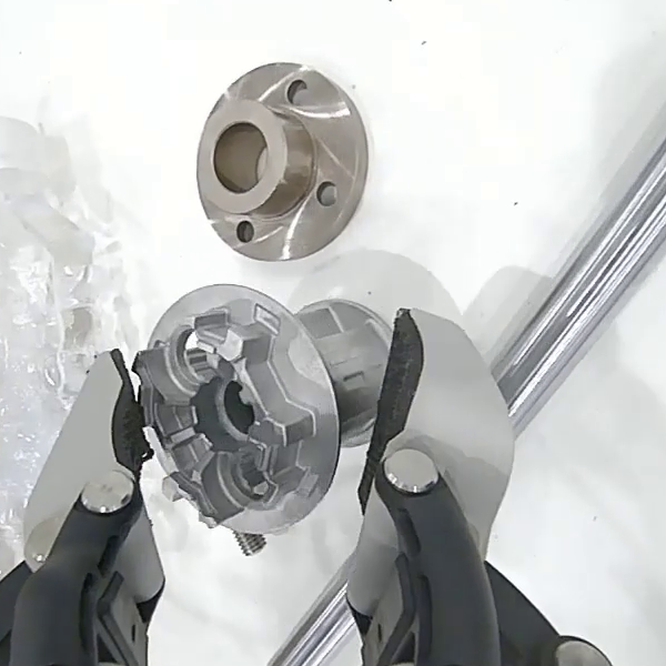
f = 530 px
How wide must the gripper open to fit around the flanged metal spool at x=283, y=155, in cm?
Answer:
4.6 cm.
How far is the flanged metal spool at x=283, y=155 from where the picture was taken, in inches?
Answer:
5.2 in.
